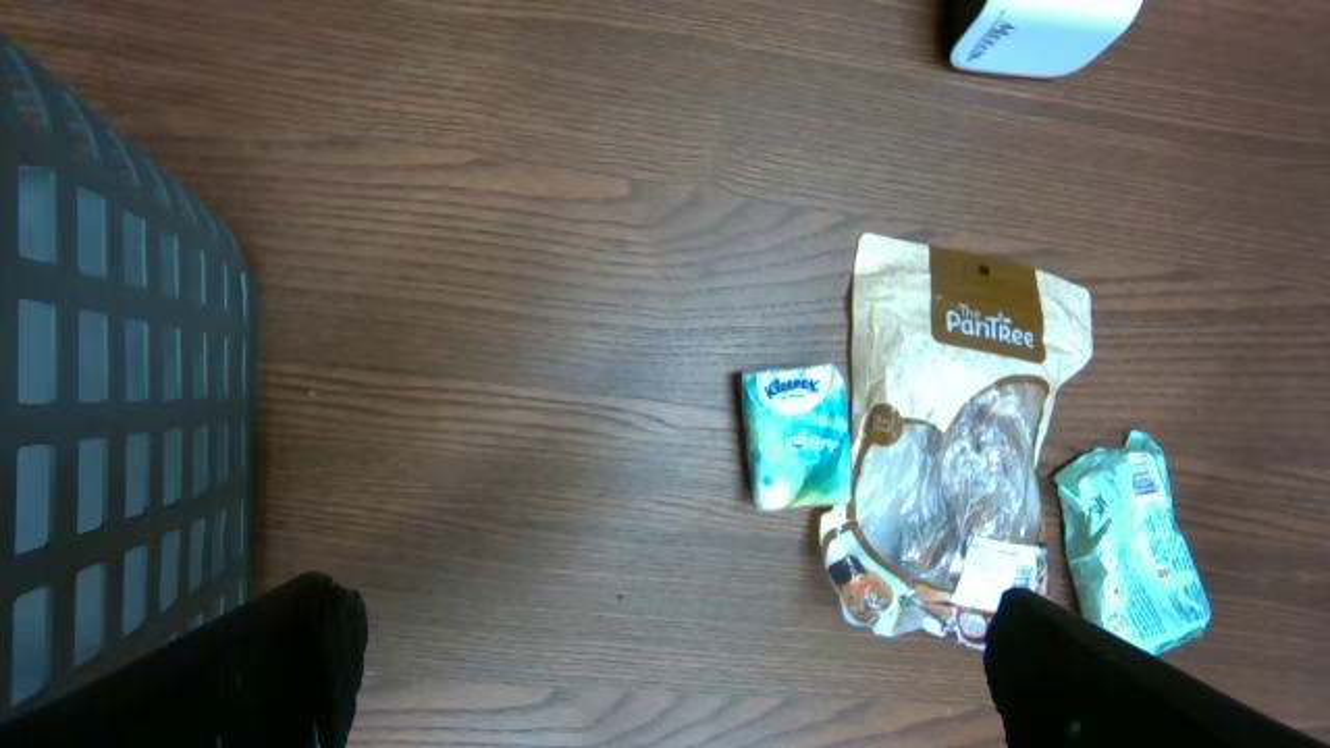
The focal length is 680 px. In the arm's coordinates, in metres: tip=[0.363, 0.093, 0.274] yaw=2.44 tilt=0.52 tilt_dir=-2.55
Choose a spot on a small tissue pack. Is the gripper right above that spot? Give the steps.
Small tissue pack: at (796, 435)
Where the gripper would land: (588, 458)
Gap right in the image ≈ 0.109 m
Gap up in the image ≈ 0.014 m
Image right, in the arm's axes = (cos(yaw), sin(yaw)) = (cos(2.44), sin(2.44)) = (-0.764, 0.645)
Image up, in the arm's axes = (-sin(yaw), cos(yaw)) = (-0.645, -0.764)
Move = gap right * image right + gap up * image up = 0.109 * (-0.764, 0.645) + 0.014 * (-0.645, -0.764) = (-0.092, 0.060) m
Target = tip + move = (0.363, 0.093) + (-0.092, 0.060) = (0.271, 0.153) m
Length of the move = sqrt((-0.092)^2 + 0.060^2) = 0.110 m
Lined up (within 0.02 m)? 0.110 >= 0.02, so no
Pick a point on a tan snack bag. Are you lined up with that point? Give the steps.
Tan snack bag: at (961, 416)
Where the gripper would land: (588, 458)
Gap right in the image ≈ 0.205 m
Gap up in the image ≈ 0.024 m
Image right, in the arm's axes = (cos(yaw), sin(yaw)) = (cos(2.44), sin(2.44)) = (-0.764, 0.645)
Image up, in the arm's axes = (-sin(yaw), cos(yaw)) = (-0.645, -0.764)
Move = gap right * image right + gap up * image up = 0.205 * (-0.764, 0.645) + 0.024 * (-0.645, -0.764) = (-0.172, 0.114) m
Target = tip + move = (0.363, 0.093) + (-0.172, 0.114) = (0.191, 0.207) m
Length of the move = sqrt((-0.172)^2 + 0.114^2) = 0.206 m
Lined up (within 0.02 m)? 0.206 >= 0.02, so no
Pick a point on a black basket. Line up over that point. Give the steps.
Black basket: at (104, 416)
Where the gripper would land: (588, 458)
Gap right in the image ≈ -0.151 m
Gap up in the image ≈ 0.024 m
Image right, in the arm's axes = (cos(yaw), sin(yaw)) = (cos(2.44), sin(2.44)) = (-0.764, 0.645)
Image up, in the arm's axes = (-sin(yaw), cos(yaw)) = (-0.645, -0.764)
Move = gap right * image right + gap up * image up = -0.151 * (-0.764, 0.645) + 0.024 * (-0.645, -0.764) = (0.100, -0.116) m
Target = tip + move = (0.363, 0.093) + (0.100, -0.116) = (0.463, -0.023) m
Length of the move = sqrt(0.100^2 + (-0.116)^2) = 0.153 m
Lined up before moving (within 0.02 m)? 0.153 >= 0.02, so no
